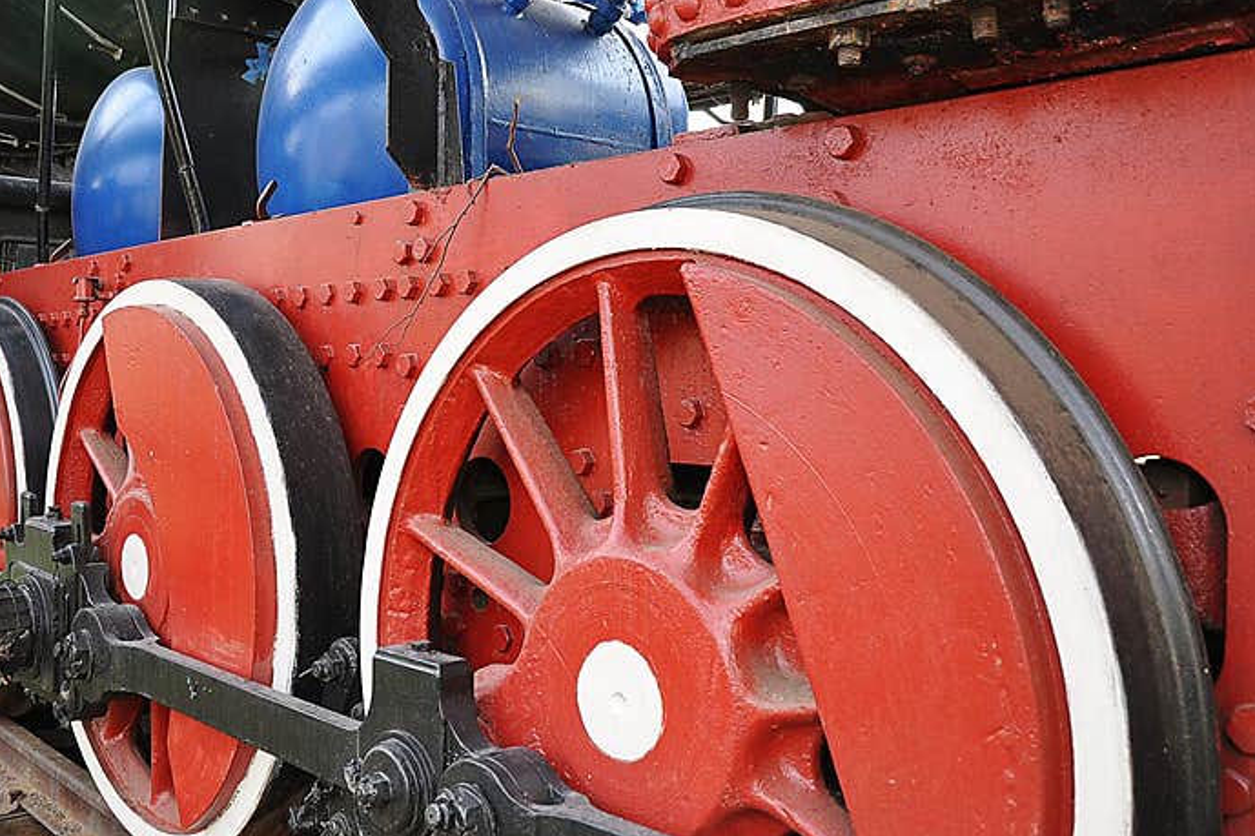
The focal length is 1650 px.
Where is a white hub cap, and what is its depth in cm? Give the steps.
Location: (620, 702)
Endpoints: (605, 642), (634, 760)
Size in pixels = √((634 − 605)² + (760 − 642)²) = 122 px
Physical size ≈ 19.7 cm
Depth = focal length × physical size / size in pixels = 1650 × 19.7 / 122 = 266.4 cm
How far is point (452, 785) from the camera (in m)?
2.75
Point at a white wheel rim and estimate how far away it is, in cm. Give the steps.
Location: (951, 394)
Endpoints: (525, 257), (1121, 678)
Size in pixels = √((1121 − 525)² + (678 − 257)²) = 730 px
Physical size ≈ 94.9 cm
Depth = focal length × physical size / size in pixels = 1650 × 94.9 / 730 = 214.5 cm
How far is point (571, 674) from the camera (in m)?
2.75
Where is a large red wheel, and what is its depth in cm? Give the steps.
Location: (800, 556)
Endpoints: (428, 367), (1208, 774)
Size in pixels = √((1208 − 428)² + (774 − 367)²) = 880 px
Physical size ≈ 126.7 cm
Depth = focal length × physical size / size in pixels = 1650 × 126.7 / 880 = 237.6 cm
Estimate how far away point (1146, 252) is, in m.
2.20
